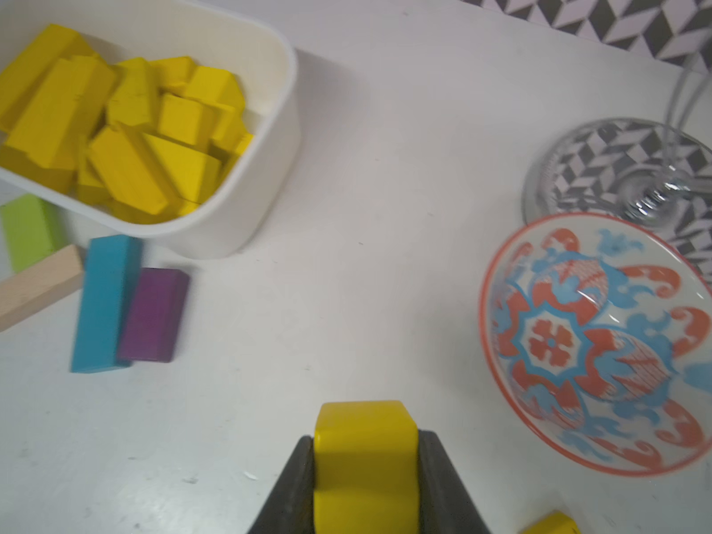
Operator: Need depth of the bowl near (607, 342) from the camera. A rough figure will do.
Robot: 192 millimetres
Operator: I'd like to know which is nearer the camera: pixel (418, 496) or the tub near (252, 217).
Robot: pixel (418, 496)
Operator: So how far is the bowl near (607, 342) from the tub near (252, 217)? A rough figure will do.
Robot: 243 millimetres
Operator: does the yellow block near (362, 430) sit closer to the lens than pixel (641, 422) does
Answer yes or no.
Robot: yes
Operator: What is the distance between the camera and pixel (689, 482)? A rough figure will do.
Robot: 182 millimetres
